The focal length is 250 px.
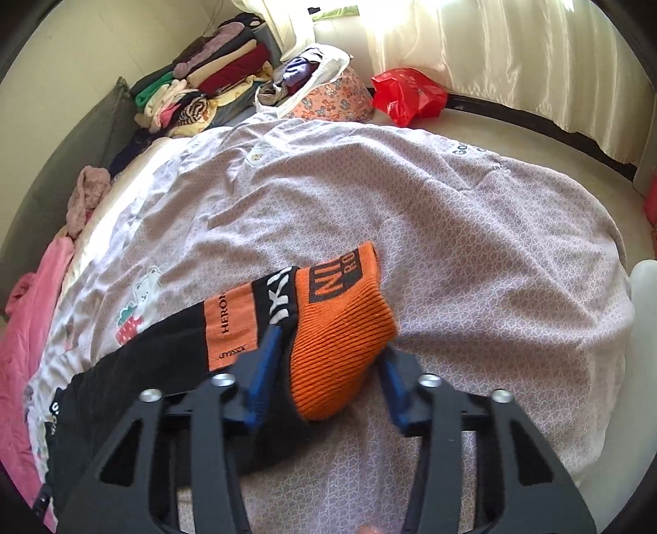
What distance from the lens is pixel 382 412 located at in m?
0.09

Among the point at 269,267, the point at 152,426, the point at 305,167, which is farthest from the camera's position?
the point at 305,167

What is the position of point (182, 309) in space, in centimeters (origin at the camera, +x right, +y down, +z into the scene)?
(-10.5, 2.9, 16.1)

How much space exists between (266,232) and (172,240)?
0.445 ft

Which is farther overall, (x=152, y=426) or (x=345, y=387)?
(x=345, y=387)

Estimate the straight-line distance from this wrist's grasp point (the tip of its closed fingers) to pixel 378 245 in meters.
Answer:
0.06

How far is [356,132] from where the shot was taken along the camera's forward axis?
0.18m

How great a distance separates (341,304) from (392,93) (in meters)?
1.16

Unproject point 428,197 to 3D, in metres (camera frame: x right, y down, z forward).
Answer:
(0.051, -0.036, 0.117)

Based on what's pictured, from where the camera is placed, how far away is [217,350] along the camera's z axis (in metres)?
0.14

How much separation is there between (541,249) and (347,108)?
48.38 inches

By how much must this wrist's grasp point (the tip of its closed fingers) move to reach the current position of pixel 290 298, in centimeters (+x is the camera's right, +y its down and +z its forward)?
(-2.0, -2.2, 0.1)

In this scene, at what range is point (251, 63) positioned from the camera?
1.09 meters

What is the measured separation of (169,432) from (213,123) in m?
1.51

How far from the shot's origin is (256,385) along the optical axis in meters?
0.08

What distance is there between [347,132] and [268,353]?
0.18 metres

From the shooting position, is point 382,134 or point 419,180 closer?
point 419,180

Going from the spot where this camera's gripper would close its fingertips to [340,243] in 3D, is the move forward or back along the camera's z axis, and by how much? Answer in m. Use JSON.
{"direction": "forward", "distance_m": 0.021}

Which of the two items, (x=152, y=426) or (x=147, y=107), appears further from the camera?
(x=147, y=107)

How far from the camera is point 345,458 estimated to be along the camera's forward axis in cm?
8.8

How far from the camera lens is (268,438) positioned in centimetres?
9.7

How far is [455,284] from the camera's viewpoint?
104mm

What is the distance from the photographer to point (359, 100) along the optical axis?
1.05 metres

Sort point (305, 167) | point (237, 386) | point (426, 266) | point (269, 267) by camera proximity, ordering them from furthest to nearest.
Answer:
point (305, 167)
point (269, 267)
point (426, 266)
point (237, 386)

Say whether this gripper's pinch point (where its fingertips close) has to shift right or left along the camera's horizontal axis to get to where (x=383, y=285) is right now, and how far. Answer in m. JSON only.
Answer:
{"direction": "right", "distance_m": 0.027}

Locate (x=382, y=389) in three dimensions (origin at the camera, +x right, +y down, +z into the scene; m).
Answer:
(0.022, 0.046, 0.088)

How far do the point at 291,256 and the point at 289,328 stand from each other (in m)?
0.05
